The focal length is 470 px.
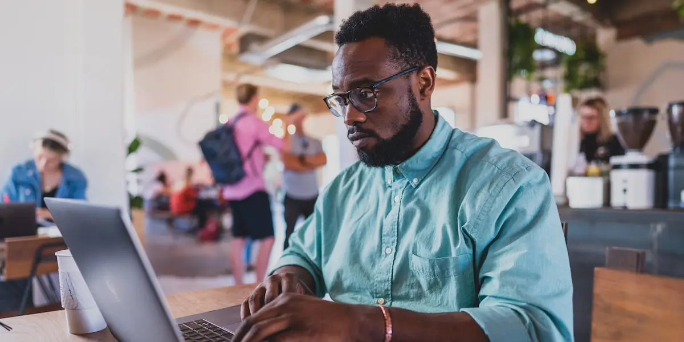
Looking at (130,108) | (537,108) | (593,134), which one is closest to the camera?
(593,134)

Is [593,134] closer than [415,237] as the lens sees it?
No

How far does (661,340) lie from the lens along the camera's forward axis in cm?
90

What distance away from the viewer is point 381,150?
1.07m

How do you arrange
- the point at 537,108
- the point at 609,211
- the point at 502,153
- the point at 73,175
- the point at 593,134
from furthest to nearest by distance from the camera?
the point at 537,108 > the point at 593,134 > the point at 73,175 > the point at 609,211 > the point at 502,153

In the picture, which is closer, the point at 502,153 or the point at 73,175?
the point at 502,153

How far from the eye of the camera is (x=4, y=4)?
3.32 metres

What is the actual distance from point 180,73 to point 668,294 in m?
7.20

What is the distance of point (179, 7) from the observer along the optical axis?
5879 mm

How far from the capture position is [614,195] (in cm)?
224

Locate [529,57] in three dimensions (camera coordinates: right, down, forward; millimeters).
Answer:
(2143, -1291, 5363)

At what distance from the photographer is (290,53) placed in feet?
25.9

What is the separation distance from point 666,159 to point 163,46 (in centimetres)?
658

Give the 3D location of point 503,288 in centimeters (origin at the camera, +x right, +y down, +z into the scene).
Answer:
(27, 20, 79)

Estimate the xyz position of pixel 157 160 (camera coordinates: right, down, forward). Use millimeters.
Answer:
(-2830, -161, 7191)

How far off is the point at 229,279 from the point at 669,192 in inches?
142

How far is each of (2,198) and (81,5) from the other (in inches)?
58.0

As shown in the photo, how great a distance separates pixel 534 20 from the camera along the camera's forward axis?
6777mm

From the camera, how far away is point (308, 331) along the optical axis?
64 cm

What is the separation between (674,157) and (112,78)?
3.56 meters

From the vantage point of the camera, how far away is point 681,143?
6.98ft

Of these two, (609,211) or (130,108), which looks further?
(130,108)

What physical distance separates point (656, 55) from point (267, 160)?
5.00 metres
